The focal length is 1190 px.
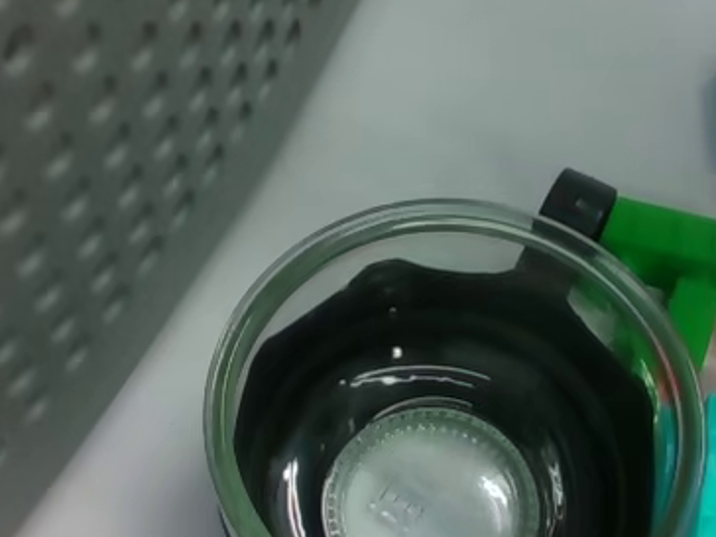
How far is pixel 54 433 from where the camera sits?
20.1 centimetres

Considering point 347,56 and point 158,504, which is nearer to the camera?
point 158,504

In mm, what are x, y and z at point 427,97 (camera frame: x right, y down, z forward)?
(15, -38, 266)

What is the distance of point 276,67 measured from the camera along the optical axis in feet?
0.726

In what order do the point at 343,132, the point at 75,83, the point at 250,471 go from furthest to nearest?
the point at 343,132 > the point at 250,471 > the point at 75,83

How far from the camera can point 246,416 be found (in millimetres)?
196

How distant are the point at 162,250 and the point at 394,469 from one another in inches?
2.34

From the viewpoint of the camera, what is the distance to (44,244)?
0.551ft

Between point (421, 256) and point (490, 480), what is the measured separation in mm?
47

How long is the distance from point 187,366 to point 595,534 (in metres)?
0.084

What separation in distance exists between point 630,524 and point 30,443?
0.098 meters

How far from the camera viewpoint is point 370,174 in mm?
256

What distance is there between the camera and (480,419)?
0.740 ft

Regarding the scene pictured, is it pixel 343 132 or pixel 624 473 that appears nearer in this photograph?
pixel 624 473

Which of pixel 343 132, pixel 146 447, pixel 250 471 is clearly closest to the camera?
pixel 250 471

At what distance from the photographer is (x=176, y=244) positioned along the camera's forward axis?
21.2cm

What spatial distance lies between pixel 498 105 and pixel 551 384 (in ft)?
0.248

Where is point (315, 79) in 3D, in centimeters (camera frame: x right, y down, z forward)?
(-0.9, -4.0, 25.5)

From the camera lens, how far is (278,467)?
21.1cm

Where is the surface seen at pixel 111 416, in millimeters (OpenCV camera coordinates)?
(-47, 28, 228)

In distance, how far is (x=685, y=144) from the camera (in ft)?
0.859

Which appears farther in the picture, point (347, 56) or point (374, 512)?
point (347, 56)

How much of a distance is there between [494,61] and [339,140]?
41 millimetres
